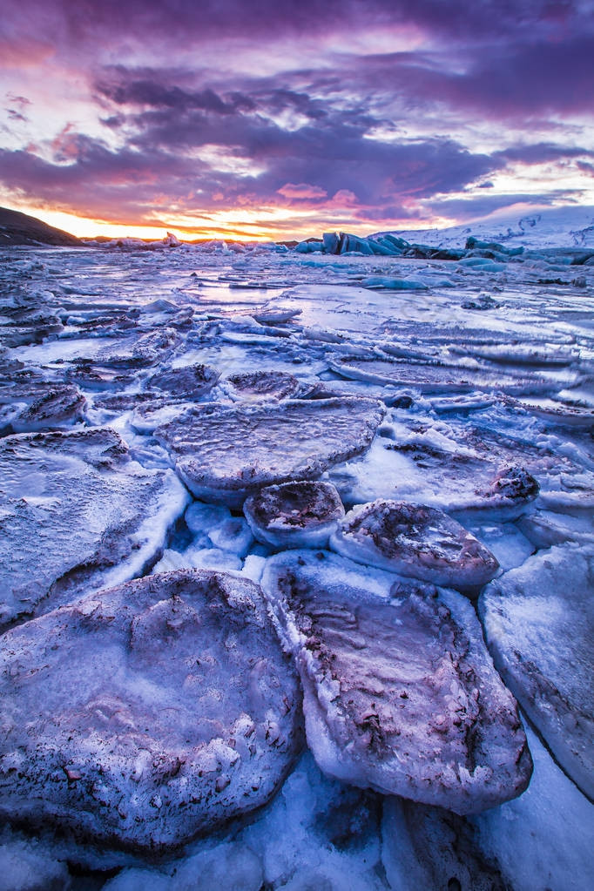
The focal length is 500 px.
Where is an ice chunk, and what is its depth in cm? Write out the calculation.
Location: (398, 685)
Edge pixels: (275, 556), (505, 799)
Span in the image = √((505 - 275)² + (799 - 556)²) = 335 px
Physical span ≈ 75.0 cm
Depth = focal length × physical span / span in the image = 500 × 75.0 / 335 = 111.9 cm
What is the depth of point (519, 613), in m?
1.349
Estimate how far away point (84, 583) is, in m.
1.389
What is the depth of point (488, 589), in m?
1.420
